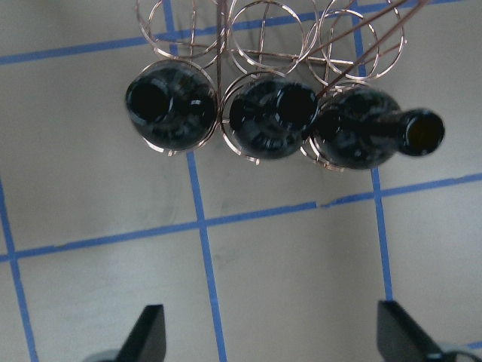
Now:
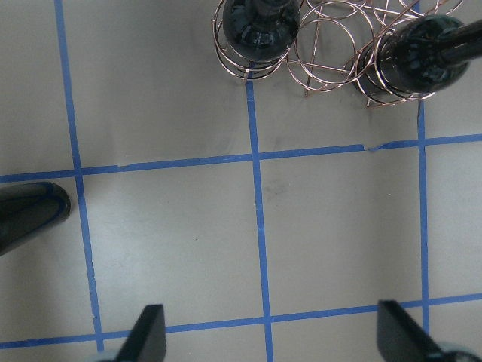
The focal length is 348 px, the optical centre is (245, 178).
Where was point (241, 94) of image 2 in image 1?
[181, 159]
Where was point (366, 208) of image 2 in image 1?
[325, 268]
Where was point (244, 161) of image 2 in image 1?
[190, 229]
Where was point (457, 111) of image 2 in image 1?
[412, 159]
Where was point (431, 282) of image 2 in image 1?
hidden
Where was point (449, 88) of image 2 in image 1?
hidden
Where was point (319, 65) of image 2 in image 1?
hidden
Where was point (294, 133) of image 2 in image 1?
[242, 196]
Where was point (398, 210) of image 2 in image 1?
[359, 267]
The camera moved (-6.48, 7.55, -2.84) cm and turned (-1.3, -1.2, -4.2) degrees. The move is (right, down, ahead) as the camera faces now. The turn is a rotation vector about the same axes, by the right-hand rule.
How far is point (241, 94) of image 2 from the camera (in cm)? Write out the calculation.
Match in image 1: (181, 159)
Lens distortion: small
Corrected for the turn = (181, 159) rotated by (1.3, 1.2, 4.2) degrees = (190, 147)
Parallax in y = 147 - 94 = 53 px
Pixels from centre = 147 - 178 = -31 px
Depth = (focal length * move down - pixels from centre * move ahead) / parallax = (348 * 7.55 - (-31) * (-2.84)) / 53 = (2627.4 - 88.04) / 53 = 2539.36 / 53 = 47.9 cm
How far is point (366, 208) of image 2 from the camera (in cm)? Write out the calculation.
Match in image 1: (325, 268)
Lens distortion: small
Corrected for the turn = (325, 268) rotated by (1.3, 1.2, 4.2) degrees = (326, 266)
Parallax in y = 266 - 208 = 58 px
Pixels from centre = 266 - 178 = 88 px
Depth = (focal length * move down - pixels from centre * move ahead) / parallax = (348 * 7.55 - 88 * (-2.84)) / 58 = (2627.4 - (-249.92)) / 58 = 2877.32 / 58 = 49.6 cm
